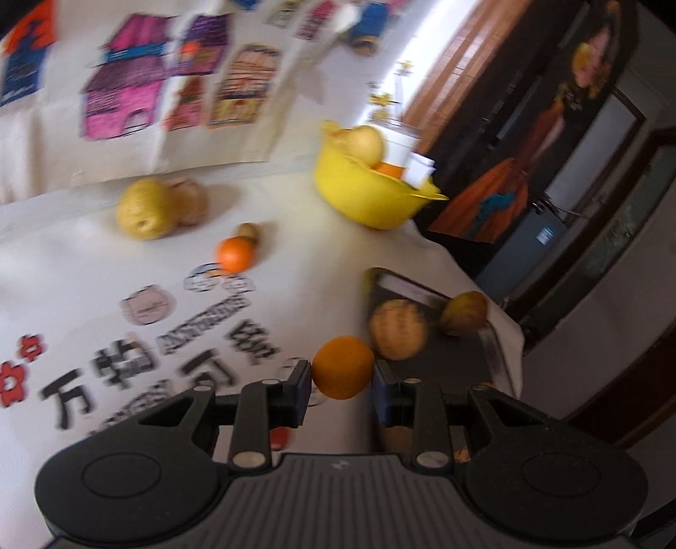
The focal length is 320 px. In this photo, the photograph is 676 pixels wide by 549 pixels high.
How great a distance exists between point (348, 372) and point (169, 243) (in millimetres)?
210

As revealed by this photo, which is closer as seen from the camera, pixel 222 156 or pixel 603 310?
pixel 222 156

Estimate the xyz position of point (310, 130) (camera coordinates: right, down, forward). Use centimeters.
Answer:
(-4.7, -25.5, 44.3)

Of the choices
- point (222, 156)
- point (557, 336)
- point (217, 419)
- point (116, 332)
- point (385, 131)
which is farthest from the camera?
point (557, 336)

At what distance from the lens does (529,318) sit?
6.979ft

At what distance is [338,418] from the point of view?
0.721 ft

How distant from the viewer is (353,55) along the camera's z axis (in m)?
0.367

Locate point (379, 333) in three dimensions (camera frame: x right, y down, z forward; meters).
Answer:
(0.034, 0.036, 0.278)

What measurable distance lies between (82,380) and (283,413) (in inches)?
5.61

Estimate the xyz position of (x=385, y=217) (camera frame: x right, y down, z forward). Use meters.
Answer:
(0.065, -0.110, 0.442)

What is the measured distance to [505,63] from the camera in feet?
1.623

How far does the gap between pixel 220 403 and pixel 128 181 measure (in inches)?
10.45

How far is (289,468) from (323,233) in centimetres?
36.0

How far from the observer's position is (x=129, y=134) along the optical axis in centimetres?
20.1

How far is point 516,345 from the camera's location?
18.32 inches

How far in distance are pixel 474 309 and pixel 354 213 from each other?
0.214 m

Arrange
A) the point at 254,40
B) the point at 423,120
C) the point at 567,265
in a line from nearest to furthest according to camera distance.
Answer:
the point at 254,40 < the point at 423,120 < the point at 567,265

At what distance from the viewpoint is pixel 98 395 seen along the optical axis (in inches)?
5.45

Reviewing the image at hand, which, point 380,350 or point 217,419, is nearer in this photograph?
point 217,419

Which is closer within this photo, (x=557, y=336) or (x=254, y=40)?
(x=254, y=40)

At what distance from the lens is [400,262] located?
17.65 inches

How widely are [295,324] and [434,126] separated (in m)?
0.442

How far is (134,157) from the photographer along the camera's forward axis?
220 mm
